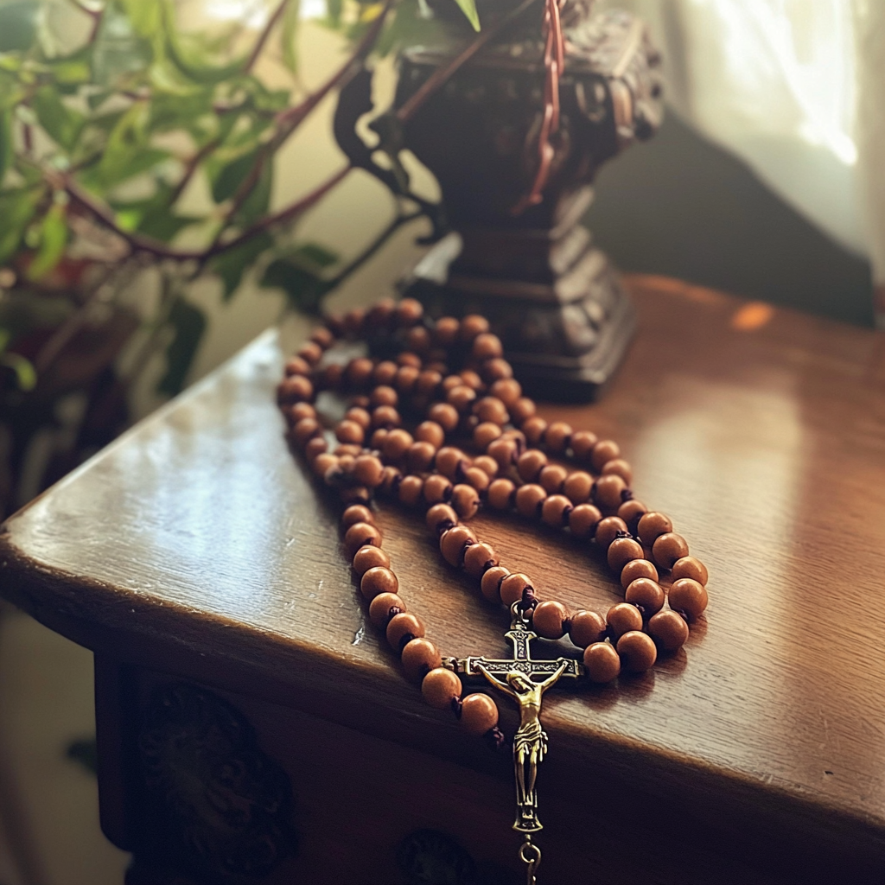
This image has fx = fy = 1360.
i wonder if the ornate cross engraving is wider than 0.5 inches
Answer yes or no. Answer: yes
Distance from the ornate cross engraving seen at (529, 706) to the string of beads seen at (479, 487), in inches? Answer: 3.1 inches
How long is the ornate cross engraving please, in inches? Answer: 2.1 inches
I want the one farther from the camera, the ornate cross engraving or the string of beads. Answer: the string of beads
